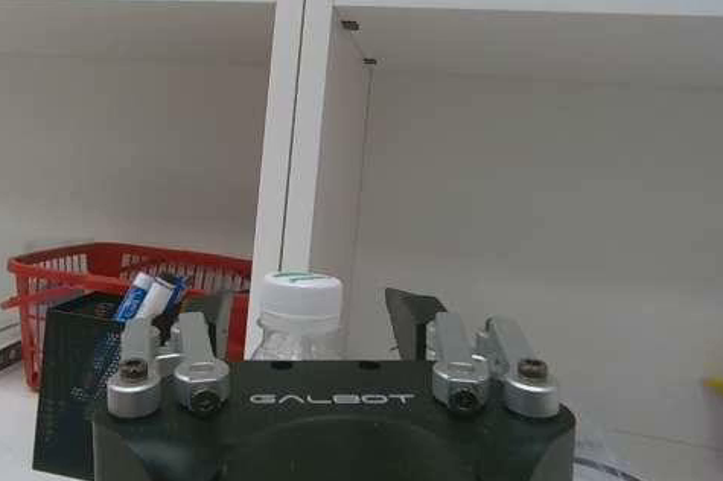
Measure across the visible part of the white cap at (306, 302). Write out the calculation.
True size ≈ 3.2 cm
Edges: (259, 302), (341, 302)
Size in the image = 341 − 259 = 82 px
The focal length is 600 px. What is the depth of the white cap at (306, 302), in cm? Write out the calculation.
Distance = focal length × true size ÷ size in the image = 600 × 3.2 ÷ 82 = 23.4 cm
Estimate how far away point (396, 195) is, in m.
0.612
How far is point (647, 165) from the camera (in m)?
0.553
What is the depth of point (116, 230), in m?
0.684
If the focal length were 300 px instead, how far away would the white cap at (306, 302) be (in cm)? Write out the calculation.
Distance = focal length × true size ÷ size in the image = 300 × 3.2 ÷ 82 = 11.7 cm
